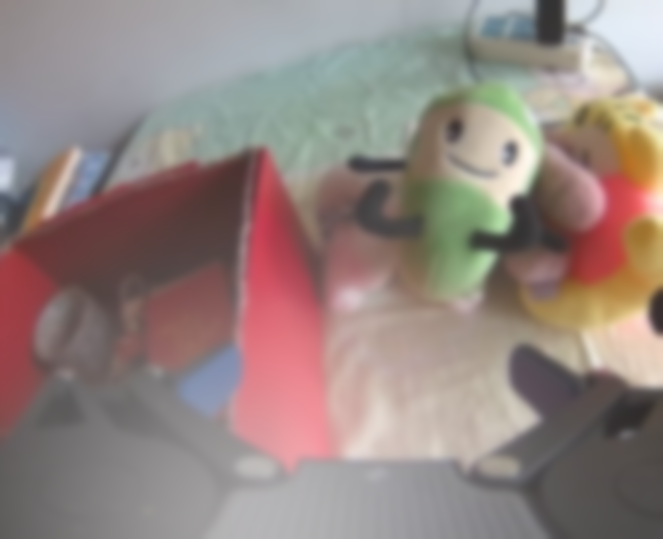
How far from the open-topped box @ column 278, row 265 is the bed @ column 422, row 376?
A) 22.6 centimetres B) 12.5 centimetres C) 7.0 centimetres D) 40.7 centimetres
B
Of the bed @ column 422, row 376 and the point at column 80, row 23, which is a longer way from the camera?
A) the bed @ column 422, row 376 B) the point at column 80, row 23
B
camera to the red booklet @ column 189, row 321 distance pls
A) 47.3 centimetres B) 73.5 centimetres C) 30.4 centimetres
C
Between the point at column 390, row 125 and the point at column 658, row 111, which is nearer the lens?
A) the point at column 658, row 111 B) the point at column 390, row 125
A
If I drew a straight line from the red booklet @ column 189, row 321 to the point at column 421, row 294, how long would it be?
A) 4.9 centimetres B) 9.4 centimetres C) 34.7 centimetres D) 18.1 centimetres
D
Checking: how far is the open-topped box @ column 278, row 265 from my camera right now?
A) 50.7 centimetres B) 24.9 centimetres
B
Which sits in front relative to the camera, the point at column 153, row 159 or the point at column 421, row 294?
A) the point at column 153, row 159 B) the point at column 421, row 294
B
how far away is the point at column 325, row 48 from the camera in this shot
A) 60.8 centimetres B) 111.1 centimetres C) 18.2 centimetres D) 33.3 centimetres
A
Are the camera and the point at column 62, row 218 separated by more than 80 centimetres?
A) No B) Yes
A
